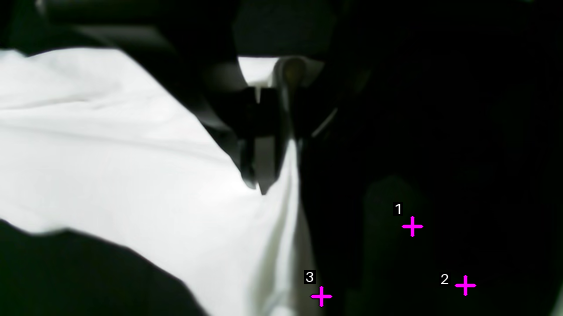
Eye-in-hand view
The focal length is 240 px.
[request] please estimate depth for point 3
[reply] ~14.4 cm.
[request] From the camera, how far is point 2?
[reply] ~12.5 cm.
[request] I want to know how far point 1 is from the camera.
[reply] ~13.4 cm.
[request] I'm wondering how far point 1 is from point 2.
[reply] ~3.8 cm.
